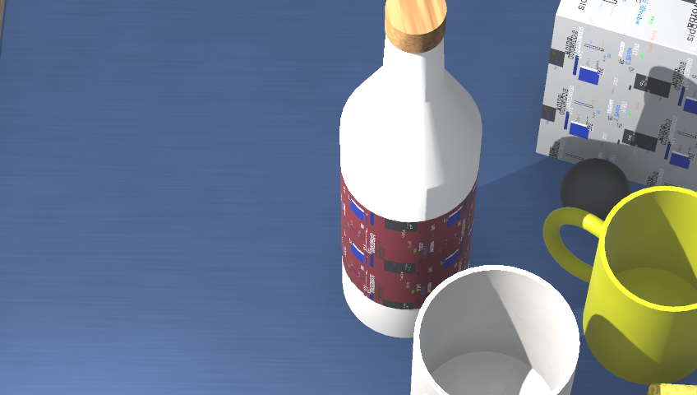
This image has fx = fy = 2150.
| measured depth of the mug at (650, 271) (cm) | 131 |
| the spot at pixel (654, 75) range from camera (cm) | 123 |
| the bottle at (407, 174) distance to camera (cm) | 112 |
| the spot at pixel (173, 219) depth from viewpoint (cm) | 133 |
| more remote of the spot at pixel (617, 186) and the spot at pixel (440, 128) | spot at pixel (617, 186) |
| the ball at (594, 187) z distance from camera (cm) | 129 |
